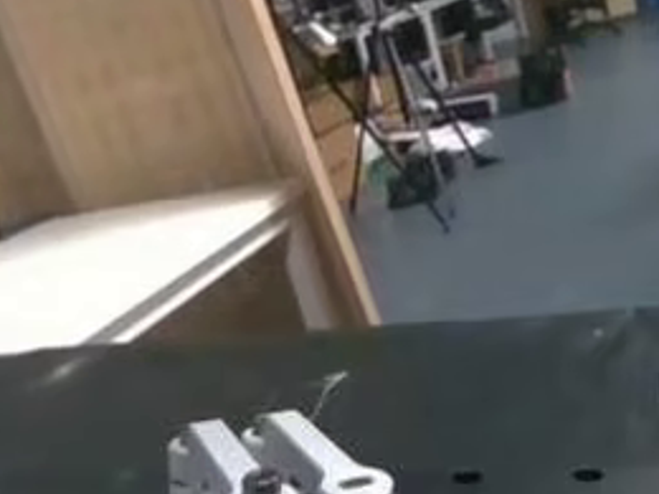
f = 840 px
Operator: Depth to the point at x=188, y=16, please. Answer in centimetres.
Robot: About 171.8 centimetres
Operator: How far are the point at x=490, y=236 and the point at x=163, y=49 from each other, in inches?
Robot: About 72.2 inches
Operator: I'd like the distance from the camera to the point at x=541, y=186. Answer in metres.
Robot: About 3.649 metres
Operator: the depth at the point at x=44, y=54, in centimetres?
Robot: About 185.8 centimetres
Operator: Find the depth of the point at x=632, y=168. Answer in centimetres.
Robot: About 344.4 centimetres
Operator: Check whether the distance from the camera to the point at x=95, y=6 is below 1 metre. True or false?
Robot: False
